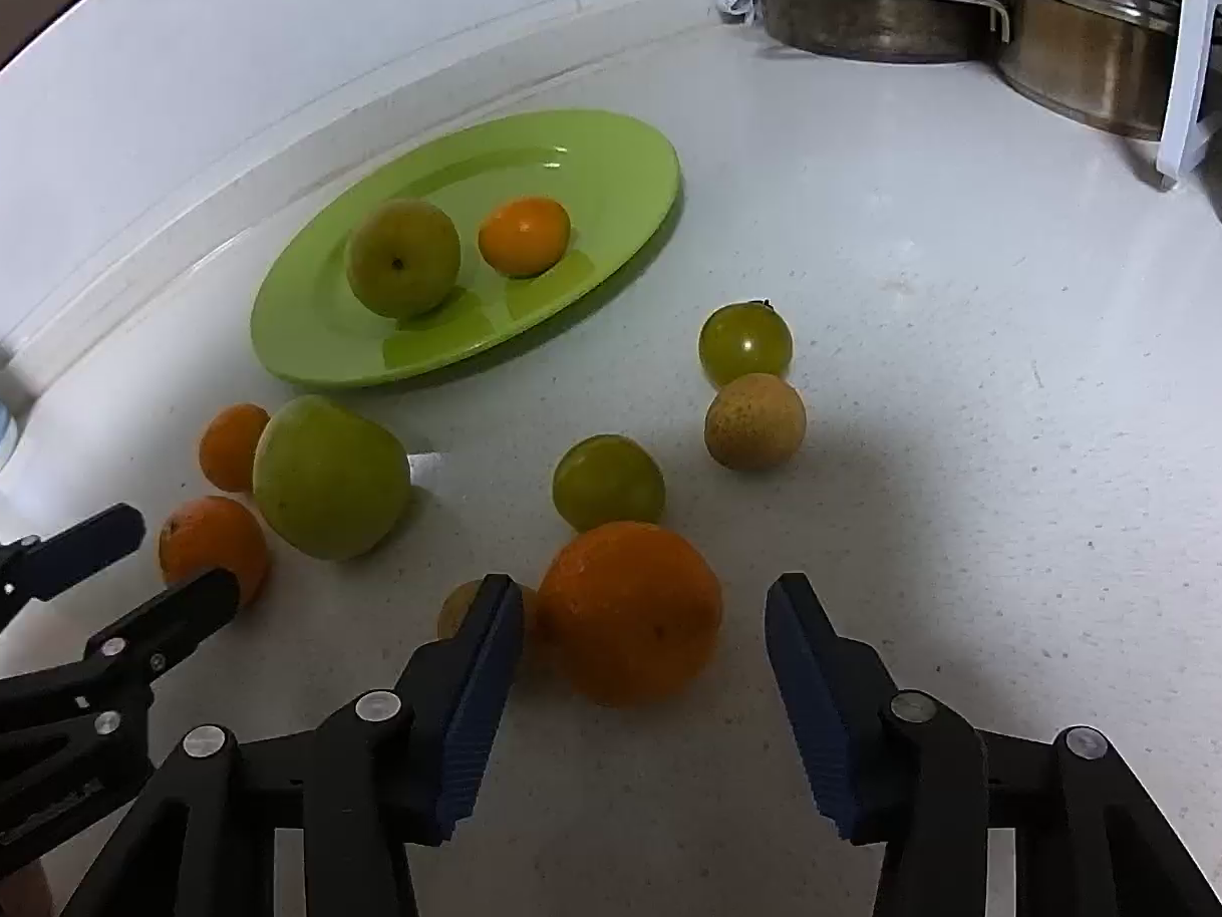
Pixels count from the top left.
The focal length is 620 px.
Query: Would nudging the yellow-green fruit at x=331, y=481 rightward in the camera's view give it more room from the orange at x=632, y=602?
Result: No.
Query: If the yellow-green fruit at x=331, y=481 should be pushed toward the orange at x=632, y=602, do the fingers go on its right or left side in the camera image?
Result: Left.
